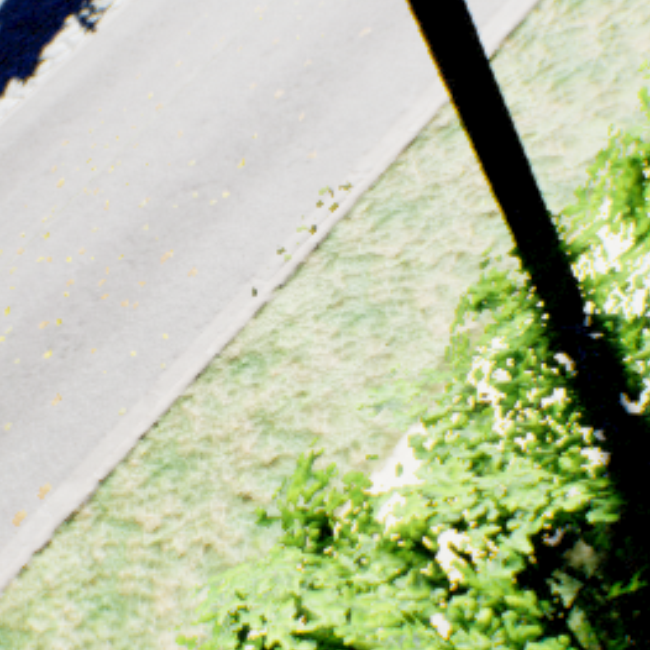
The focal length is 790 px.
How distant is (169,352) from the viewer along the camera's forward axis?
6.81 meters

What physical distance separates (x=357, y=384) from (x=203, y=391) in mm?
1334

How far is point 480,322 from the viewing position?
529cm

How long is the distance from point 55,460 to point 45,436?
0.39m

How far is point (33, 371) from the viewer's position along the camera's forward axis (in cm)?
762

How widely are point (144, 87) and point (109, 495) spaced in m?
7.10

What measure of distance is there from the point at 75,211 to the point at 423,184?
4.93 m

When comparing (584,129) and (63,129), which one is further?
(63,129)

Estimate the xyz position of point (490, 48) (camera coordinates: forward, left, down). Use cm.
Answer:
(733, -143, -248)

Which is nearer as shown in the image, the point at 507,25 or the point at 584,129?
the point at 584,129

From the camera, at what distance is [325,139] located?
787 cm

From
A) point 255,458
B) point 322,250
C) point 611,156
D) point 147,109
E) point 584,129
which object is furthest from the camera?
point 147,109

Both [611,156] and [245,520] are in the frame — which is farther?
[245,520]

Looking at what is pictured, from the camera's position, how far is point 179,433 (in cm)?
590

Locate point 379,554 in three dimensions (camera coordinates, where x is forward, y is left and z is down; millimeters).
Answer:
(2714, -168, 774)

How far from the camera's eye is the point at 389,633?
2285 mm

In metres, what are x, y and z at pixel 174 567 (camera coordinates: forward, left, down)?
(5.09, 1.00, 1.58)

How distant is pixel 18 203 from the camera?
10.5 m

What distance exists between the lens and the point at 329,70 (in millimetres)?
8746

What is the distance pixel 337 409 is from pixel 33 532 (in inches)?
108

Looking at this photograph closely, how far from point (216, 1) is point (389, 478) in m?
9.41

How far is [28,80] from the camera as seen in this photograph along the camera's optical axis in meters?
14.1

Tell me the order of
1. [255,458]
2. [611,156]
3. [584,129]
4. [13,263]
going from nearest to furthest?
[611,156] → [255,458] → [584,129] → [13,263]
